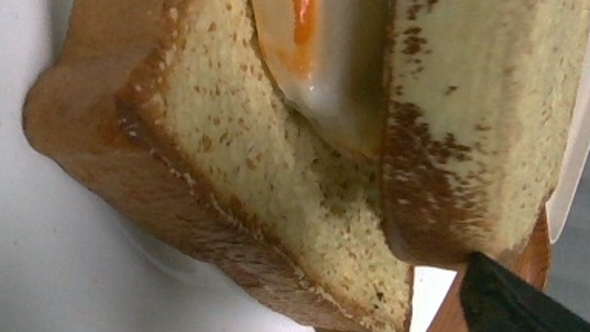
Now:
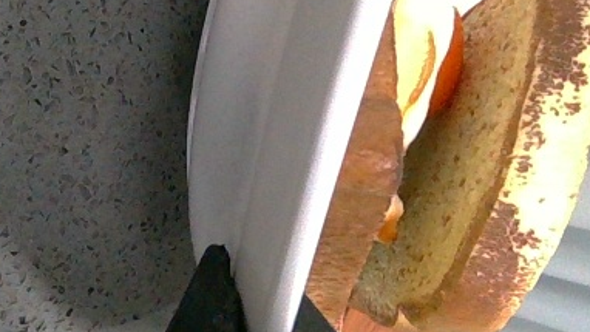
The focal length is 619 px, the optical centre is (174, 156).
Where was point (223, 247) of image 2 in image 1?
on the gripper
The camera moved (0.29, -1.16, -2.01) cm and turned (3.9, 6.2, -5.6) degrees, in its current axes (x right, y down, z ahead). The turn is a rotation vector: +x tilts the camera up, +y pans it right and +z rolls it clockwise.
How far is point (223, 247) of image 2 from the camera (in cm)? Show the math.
Match in image 1: it moves with the camera, so can't triangulate
Estimated depth ≈ 9.7 cm
